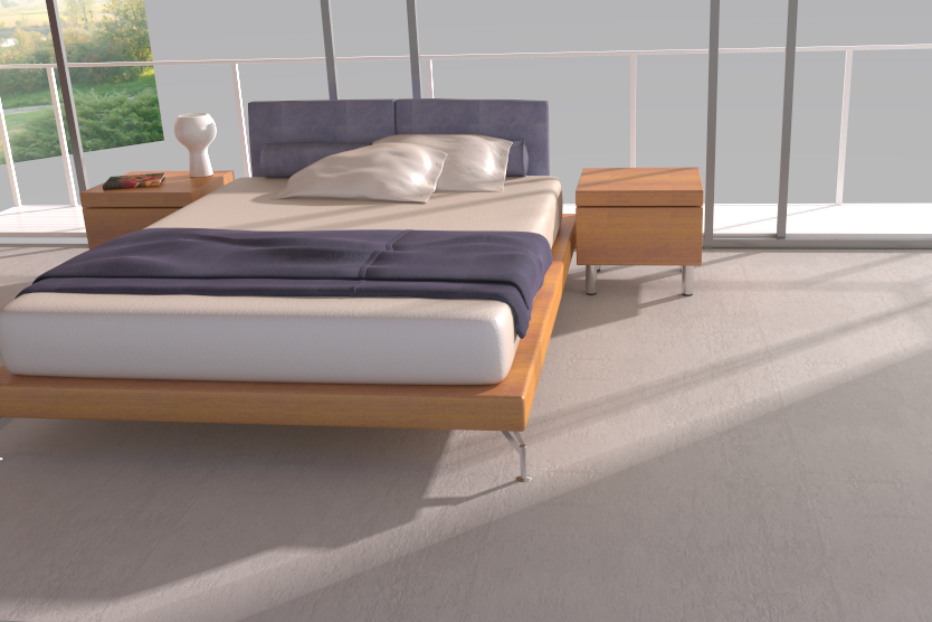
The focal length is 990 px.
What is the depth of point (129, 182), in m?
5.425
